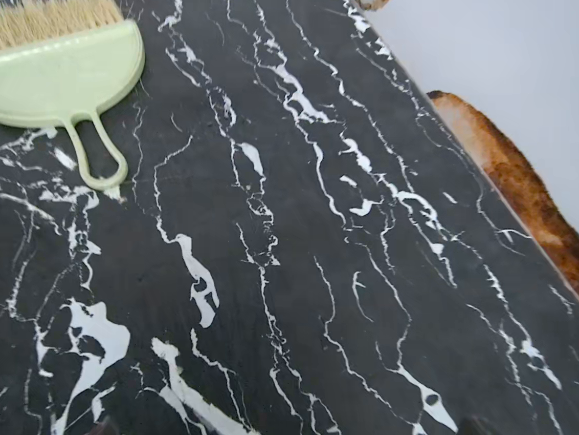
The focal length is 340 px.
the point at (359, 324) depth value: 18.1 centimetres
distance from camera to the point at (146, 280): 18.0 centimetres
measured distance the point at (211, 432) to the point at (295, 344): 5.3 centimetres
the point at (146, 280)–the point at (359, 324) distance: 11.5 centimetres
3D dist the point at (183, 314) to the point at (160, 117): 12.7 centimetres
measured depth of the point at (183, 314): 17.3 centimetres
